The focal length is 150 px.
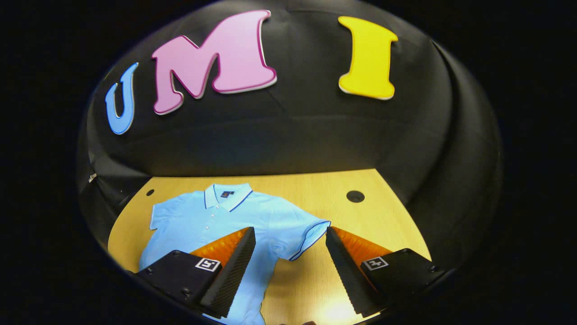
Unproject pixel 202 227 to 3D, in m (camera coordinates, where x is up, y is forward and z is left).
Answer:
(-0.184, 0.302, 0.230)

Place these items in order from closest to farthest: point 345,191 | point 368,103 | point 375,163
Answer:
point 368,103 < point 345,191 < point 375,163

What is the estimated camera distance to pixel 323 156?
0.437 metres

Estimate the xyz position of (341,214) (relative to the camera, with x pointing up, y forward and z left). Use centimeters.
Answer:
(-13.2, 32.3, -12.8)

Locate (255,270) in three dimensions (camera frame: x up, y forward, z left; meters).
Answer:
(-0.218, 0.197, 0.061)

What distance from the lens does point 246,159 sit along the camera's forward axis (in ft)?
1.426

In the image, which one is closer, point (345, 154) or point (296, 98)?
point (296, 98)

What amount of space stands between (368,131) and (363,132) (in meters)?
0.018

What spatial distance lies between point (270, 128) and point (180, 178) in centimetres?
48.7

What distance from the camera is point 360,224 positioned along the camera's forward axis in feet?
0.927

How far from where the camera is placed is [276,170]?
1.578 feet

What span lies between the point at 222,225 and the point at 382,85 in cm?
56.8

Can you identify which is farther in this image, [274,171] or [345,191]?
[274,171]

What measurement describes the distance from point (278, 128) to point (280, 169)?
0.166 meters

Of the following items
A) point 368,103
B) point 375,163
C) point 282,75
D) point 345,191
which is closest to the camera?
point 282,75

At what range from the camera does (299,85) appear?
0.273 metres

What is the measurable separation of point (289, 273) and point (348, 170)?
0.419 metres

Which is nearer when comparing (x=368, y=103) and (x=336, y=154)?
(x=368, y=103)

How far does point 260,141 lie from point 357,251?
36.1 centimetres

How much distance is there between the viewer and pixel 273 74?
0.816 feet

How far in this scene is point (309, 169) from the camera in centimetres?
47.8

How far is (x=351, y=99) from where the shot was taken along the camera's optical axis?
0.293 metres

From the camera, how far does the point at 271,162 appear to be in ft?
1.477
